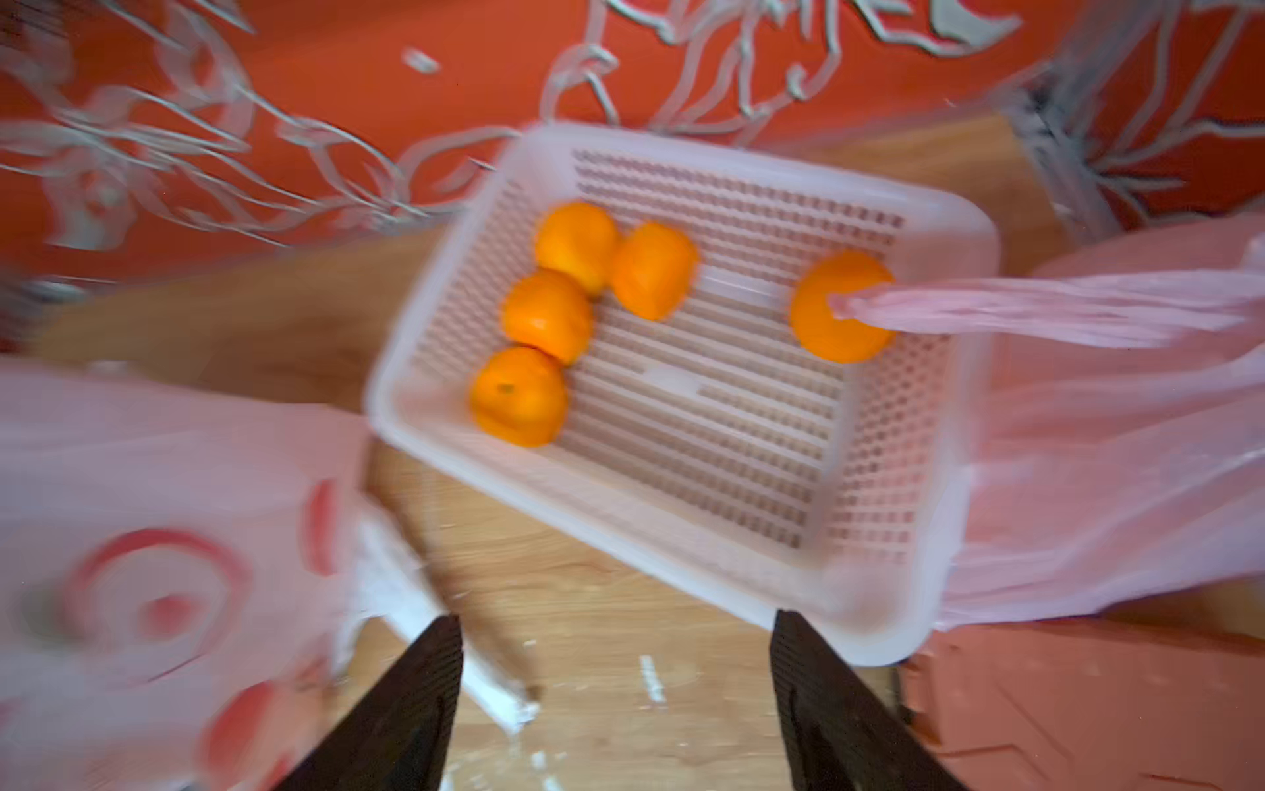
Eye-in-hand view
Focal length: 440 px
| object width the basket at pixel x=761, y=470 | 14 in |
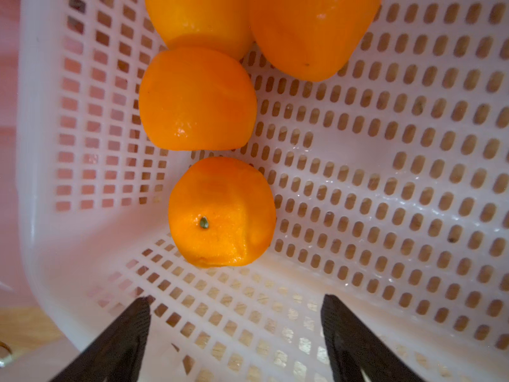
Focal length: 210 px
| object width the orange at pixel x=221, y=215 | 3 in |
